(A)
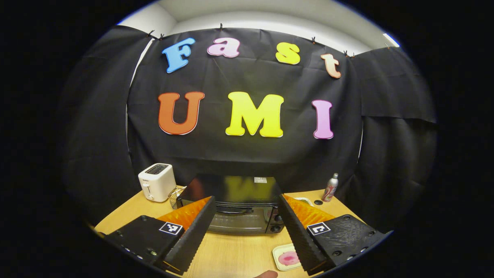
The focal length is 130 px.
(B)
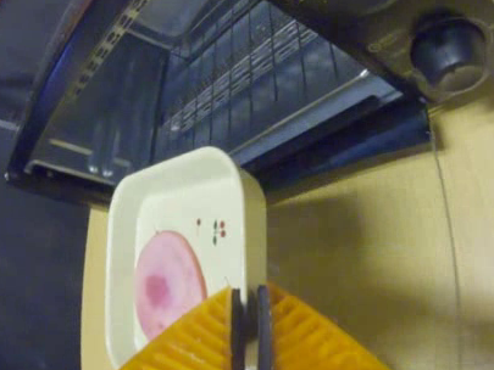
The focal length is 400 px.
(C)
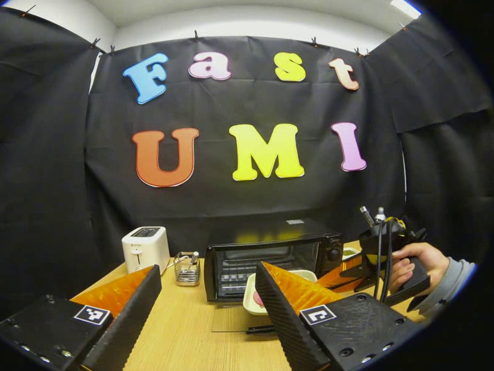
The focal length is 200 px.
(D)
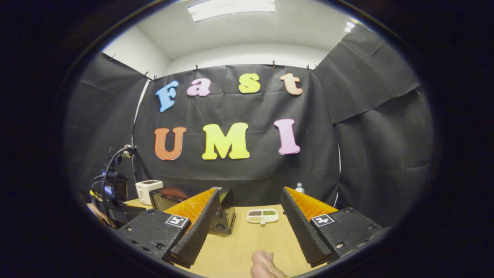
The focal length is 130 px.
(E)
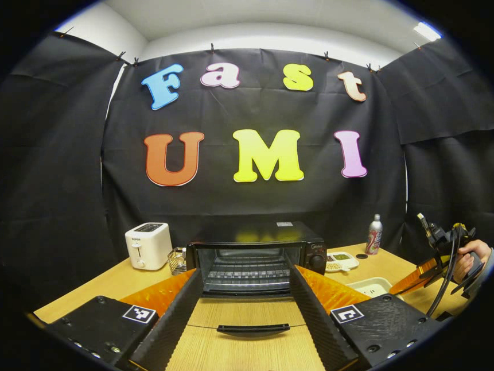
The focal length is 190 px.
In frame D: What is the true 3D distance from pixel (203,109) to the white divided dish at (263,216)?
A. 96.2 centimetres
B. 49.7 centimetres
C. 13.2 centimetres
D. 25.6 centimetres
A.
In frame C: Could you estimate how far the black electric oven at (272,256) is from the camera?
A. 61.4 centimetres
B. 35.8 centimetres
A.
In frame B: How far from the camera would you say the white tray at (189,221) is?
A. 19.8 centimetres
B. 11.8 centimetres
A.
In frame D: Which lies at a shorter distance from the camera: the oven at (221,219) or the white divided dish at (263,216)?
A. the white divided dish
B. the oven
B.
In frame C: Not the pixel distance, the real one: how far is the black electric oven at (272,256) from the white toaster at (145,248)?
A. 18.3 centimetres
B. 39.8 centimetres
B.
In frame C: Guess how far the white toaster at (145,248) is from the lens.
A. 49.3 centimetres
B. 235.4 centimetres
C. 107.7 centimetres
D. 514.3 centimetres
A.
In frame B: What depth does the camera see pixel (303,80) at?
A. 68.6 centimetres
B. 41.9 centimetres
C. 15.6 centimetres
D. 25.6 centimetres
D.
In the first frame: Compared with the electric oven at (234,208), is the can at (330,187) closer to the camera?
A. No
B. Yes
A.
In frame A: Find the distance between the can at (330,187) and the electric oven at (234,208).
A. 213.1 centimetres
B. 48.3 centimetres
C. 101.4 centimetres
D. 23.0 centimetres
B.
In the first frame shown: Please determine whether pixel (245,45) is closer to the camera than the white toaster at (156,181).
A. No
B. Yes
A.
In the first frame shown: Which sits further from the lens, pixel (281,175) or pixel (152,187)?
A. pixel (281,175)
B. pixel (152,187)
A.
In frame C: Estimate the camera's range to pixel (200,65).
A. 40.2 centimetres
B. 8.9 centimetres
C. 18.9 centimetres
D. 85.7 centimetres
D.
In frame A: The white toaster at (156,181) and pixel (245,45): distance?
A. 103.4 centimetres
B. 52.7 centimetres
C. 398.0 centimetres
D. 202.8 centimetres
A.
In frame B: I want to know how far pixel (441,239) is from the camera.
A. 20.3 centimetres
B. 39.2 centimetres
A.
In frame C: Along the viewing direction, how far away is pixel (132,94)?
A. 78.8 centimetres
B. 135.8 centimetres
A.
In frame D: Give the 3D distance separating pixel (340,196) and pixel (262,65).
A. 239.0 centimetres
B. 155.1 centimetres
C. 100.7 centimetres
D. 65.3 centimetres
B.
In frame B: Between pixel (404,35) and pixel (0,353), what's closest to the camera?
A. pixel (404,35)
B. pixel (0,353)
A.
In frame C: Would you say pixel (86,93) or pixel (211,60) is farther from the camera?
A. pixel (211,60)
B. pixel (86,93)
A.
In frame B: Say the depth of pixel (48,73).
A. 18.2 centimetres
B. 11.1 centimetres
A.
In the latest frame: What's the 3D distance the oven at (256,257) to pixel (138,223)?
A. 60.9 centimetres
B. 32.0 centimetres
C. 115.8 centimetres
A.
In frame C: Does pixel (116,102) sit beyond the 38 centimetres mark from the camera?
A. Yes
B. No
A.
